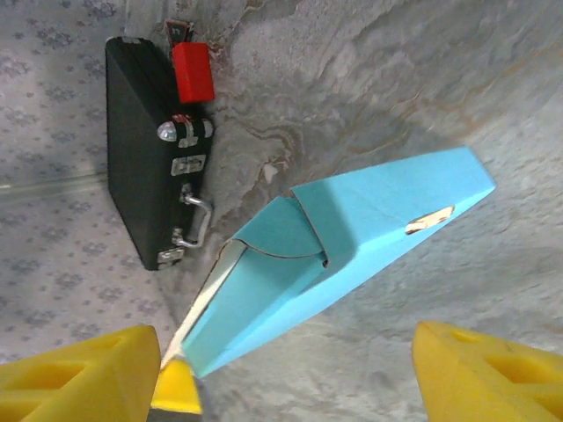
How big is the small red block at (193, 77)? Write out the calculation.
Physical span ≈ 6.1 cm
Edge pixels: (188, 42), (197, 101)
Span in pixels = √((197 − 188)² + (101 − 42)²) = 60 px
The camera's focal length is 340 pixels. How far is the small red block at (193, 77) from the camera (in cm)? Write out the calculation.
Depth = focal length × physical span / span in pixels = 340 × 6.1 / 60 = 34.6 cm
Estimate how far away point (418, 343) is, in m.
0.092
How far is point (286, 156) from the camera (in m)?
0.317
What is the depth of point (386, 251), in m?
0.148
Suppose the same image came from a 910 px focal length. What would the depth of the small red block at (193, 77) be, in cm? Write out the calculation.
Depth = focal length × physical span / span in pixels = 910 × 6.1 / 60 = 92.5 cm
